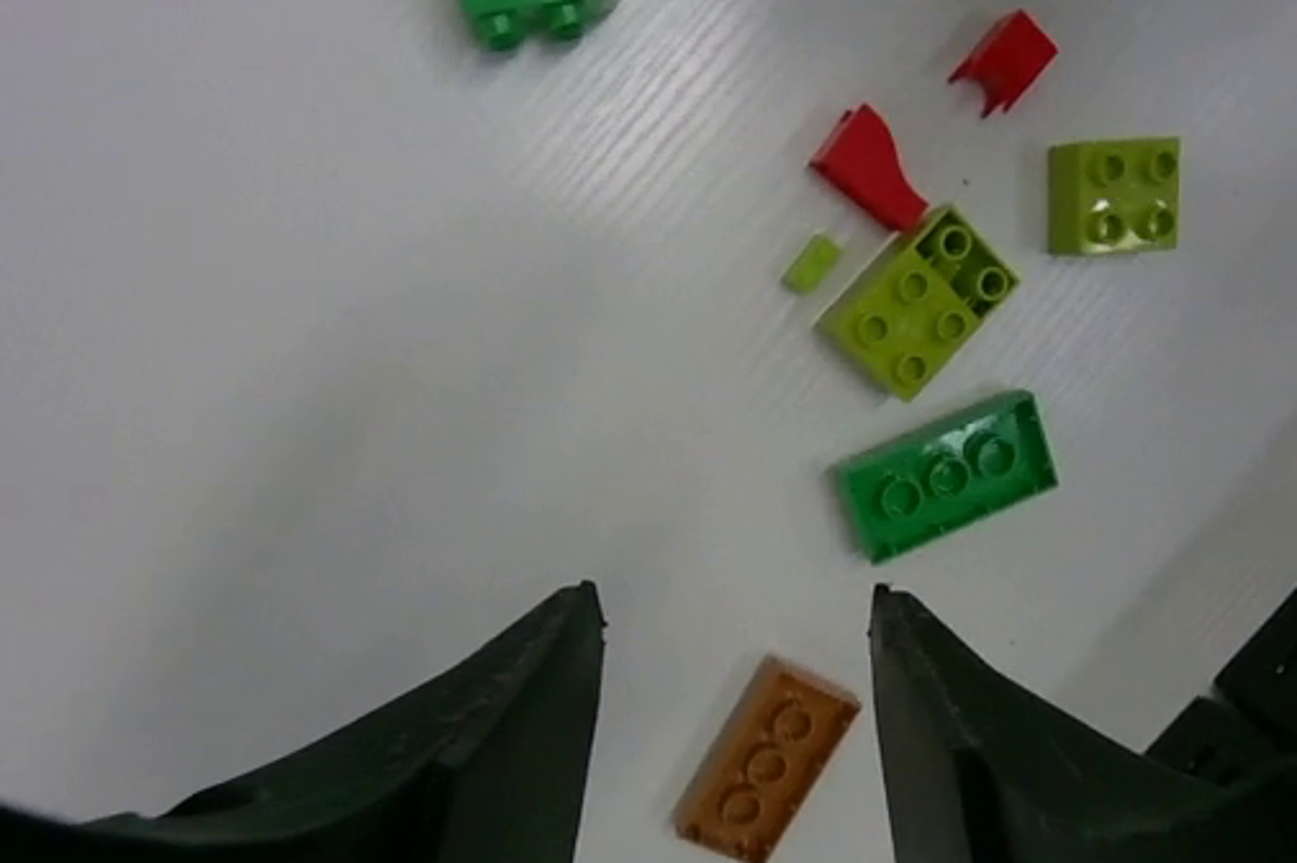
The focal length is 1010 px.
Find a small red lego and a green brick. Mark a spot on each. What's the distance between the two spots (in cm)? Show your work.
Small red lego: at (1015, 50), depth ≈ 27.2 cm
Green brick: at (1113, 191), depth ≈ 28.4 cm
Difference across the image ≈ 4.6 cm
Depth difference = 28.4 - 27.2 = 1.2 cm
Straight-line distance = sqrt(difference across the image^2 + depth difference^2) = sqrt(4.6^2 + 1.2^2) = 4.8 cm
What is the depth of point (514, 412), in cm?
28.1
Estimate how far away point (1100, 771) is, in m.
0.079
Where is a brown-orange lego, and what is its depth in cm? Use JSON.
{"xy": [794, 717], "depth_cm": 31.6}
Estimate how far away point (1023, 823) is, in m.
0.065
